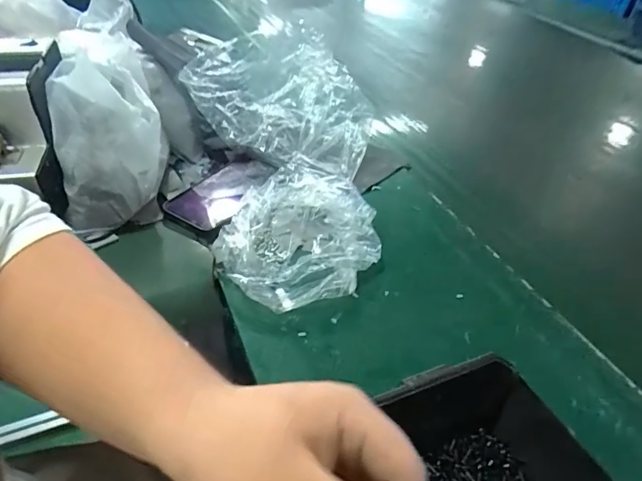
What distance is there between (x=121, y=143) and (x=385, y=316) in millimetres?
319

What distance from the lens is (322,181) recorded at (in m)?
0.494

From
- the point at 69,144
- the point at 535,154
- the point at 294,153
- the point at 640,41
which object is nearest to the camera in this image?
the point at 69,144

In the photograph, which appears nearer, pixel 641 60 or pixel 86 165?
pixel 86 165

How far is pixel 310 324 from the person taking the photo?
0.413 metres

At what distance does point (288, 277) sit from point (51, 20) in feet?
1.630

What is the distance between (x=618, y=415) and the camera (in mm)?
370

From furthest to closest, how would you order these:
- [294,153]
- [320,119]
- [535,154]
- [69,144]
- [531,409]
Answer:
[535,154], [320,119], [294,153], [69,144], [531,409]

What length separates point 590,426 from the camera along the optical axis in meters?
0.364

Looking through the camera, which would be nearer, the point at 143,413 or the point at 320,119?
the point at 143,413

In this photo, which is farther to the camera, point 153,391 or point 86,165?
point 86,165

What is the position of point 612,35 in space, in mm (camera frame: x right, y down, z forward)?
(767, -542, 1255)

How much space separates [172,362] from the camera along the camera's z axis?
0.248m

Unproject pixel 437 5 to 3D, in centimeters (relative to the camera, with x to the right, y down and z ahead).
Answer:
(38.0, -77.3, 153.4)

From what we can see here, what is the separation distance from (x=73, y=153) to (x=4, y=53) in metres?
0.148

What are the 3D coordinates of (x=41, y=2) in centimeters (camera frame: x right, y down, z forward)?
(-39.0, -33.1, 62.6)

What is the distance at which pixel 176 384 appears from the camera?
0.232 metres

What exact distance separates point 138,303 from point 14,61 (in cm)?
34.8

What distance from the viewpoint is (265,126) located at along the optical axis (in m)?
0.606

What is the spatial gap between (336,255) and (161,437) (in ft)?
0.854

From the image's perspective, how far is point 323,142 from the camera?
0.674 metres

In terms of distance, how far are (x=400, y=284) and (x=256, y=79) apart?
36.0cm

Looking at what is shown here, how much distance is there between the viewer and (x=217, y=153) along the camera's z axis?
60.7cm
